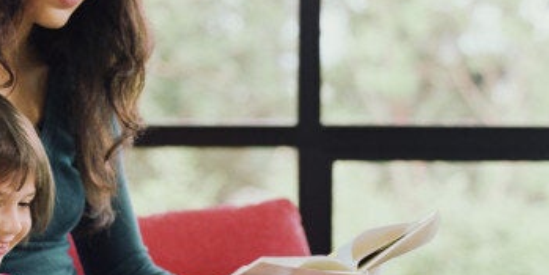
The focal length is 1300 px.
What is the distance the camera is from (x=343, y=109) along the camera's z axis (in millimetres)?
3358

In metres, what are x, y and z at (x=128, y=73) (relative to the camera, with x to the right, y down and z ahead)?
(-0.23, -0.10, 2.05)

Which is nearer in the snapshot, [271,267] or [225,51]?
[271,267]

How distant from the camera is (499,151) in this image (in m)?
3.11

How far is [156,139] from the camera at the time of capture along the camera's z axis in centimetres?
304

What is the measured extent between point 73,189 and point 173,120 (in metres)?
1.17

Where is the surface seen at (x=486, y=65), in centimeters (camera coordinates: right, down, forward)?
(55, -19, 344)

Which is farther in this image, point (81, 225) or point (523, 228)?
point (523, 228)

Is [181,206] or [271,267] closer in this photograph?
[271,267]

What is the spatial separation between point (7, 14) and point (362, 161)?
1.42 meters

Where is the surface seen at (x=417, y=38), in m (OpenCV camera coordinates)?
(0.37, -0.26, 3.40)

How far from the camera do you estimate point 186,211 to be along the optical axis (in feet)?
8.66

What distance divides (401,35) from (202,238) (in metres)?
1.04

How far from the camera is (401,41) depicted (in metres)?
3.41

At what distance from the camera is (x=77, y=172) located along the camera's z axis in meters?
1.96

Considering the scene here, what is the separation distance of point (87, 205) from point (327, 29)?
4.21 feet

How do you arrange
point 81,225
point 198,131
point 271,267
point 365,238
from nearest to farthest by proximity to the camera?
1. point 271,267
2. point 365,238
3. point 81,225
4. point 198,131

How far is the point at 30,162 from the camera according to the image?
168cm

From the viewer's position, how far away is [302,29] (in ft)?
10.0

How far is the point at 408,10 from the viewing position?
3365 mm

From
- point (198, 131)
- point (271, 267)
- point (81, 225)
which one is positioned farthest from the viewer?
point (198, 131)

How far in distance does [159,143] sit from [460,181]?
79 centimetres

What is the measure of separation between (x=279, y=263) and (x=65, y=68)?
76cm
